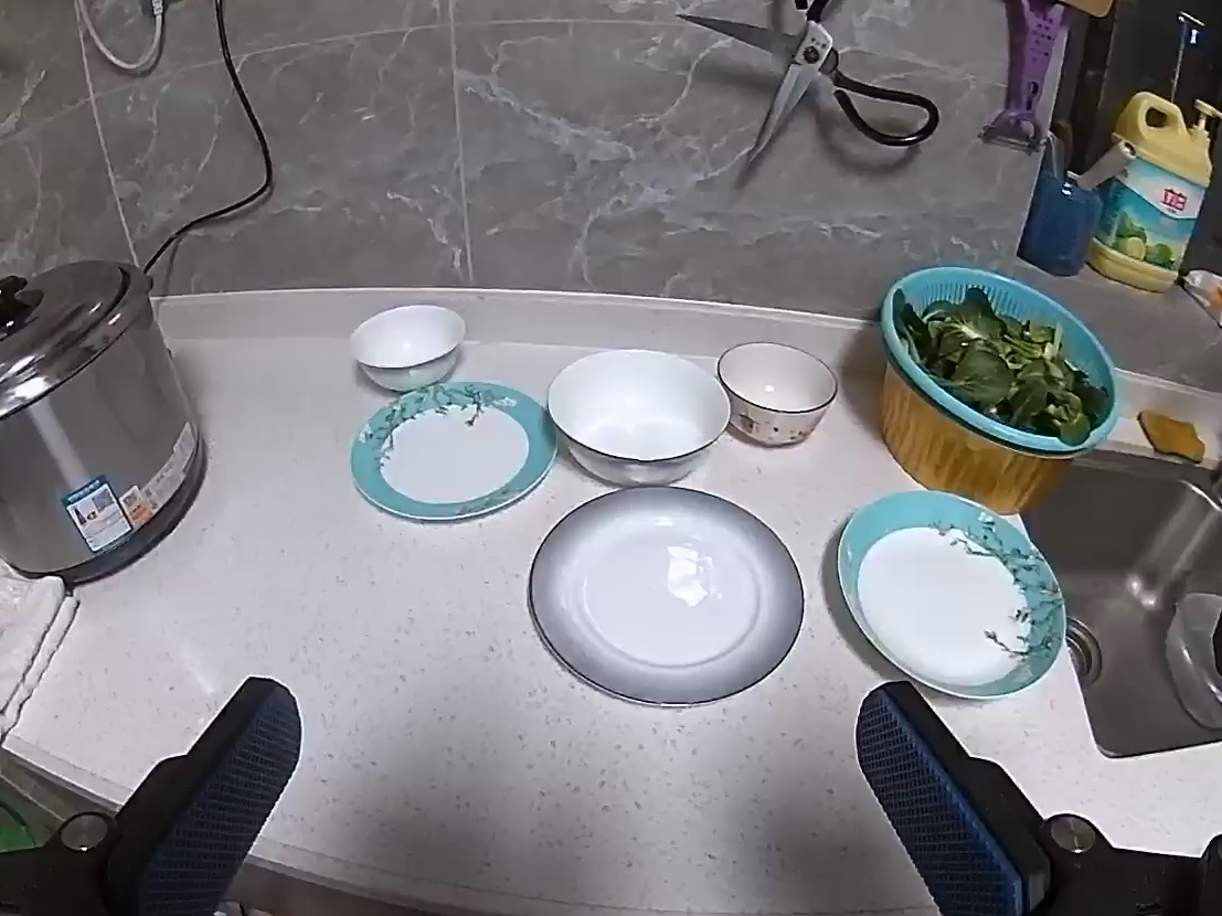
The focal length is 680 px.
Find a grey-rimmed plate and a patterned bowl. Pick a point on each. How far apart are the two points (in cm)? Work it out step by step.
Grey-rimmed plate: at (667, 595), depth ≈ 51.2 cm
Patterned bowl: at (777, 391), depth ≈ 68.9 cm
Difference in the image plane ≈ 23.7 cm
Depth difference = 68.9 − 51.2 = 17.7 cm
Distance = √(difference in the image plane² + depth difference²) = √(23.7² + 17.7²) = 29.6 cm
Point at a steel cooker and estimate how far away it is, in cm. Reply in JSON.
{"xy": [63, 422], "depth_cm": 41.4}
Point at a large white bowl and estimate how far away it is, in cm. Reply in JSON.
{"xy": [637, 416], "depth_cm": 66.9}
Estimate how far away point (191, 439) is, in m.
0.564
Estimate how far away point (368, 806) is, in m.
0.392
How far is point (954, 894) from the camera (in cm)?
7.3
